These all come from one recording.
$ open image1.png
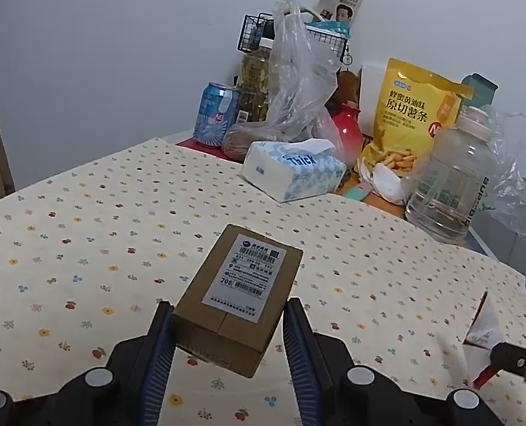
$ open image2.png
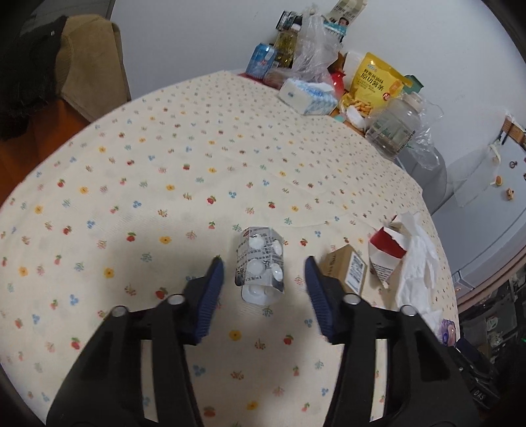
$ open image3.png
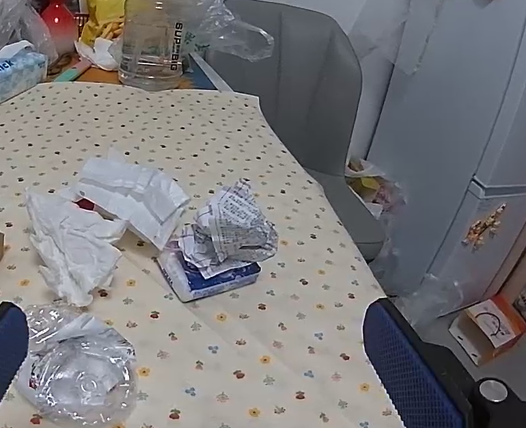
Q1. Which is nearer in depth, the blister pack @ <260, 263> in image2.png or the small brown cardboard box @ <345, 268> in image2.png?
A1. The blister pack is closest.

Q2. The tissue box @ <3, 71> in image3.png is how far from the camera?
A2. Around 53.7 cm.

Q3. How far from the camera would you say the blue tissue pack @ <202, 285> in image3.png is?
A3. That's 33.4 cm.

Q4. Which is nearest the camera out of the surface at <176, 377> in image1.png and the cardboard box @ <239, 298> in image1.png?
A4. The cardboard box @ <239, 298> in image1.png is nearer.

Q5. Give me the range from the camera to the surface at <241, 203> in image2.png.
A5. The surface at <241, 203> in image2.png sits about 18.0 cm away.

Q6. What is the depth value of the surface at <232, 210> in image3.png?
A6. 34.2 cm from the camera.

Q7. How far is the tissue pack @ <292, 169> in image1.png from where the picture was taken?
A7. Roughly 47.1 cm from the viewpoint.

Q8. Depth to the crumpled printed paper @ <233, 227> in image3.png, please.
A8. Looks like 31.3 cm.

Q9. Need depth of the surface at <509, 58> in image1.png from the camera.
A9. I'd estimate 81.4 cm.

